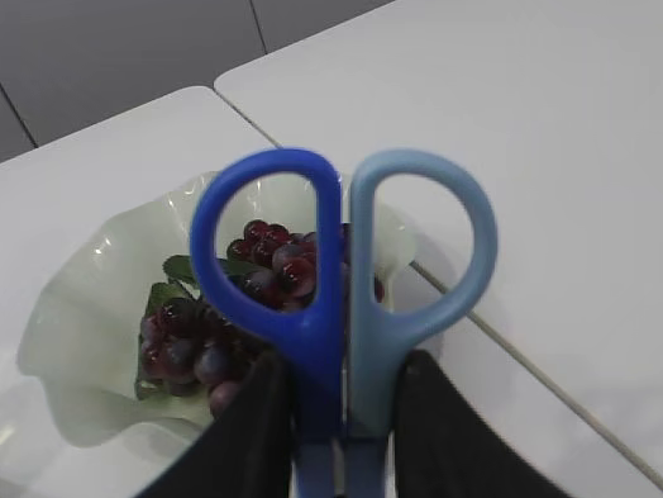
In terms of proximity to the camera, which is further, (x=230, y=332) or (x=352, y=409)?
(x=230, y=332)

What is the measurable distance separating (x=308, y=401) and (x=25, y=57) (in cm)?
101.5

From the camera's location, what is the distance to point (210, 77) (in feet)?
3.609

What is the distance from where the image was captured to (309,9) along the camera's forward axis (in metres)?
1.109

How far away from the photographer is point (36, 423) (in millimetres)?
373

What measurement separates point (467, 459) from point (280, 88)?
62.8 centimetres

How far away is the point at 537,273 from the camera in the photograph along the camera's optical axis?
0.378m

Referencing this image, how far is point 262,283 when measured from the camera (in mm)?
289

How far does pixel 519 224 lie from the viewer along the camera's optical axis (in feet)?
1.361

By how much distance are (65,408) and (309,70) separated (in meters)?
0.486

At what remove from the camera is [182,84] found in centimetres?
108.4

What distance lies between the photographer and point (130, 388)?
364 millimetres

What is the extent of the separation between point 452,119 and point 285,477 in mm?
474

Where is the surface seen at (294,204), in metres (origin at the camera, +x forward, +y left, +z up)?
(0.430, 0.026, 0.031)

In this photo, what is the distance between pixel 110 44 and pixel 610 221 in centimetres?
86.2

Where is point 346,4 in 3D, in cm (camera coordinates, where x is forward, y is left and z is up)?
(113.1, -2.7, 44.6)

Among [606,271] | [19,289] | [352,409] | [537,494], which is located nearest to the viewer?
[537,494]

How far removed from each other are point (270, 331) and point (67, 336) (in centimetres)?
29.0

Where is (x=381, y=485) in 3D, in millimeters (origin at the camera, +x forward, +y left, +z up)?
(118, -9, -44)

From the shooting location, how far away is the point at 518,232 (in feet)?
1.344

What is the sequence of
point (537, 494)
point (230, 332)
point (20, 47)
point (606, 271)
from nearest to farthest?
point (537, 494) → point (230, 332) → point (606, 271) → point (20, 47)

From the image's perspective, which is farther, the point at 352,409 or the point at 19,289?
the point at 19,289

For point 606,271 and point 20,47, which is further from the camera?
point 20,47
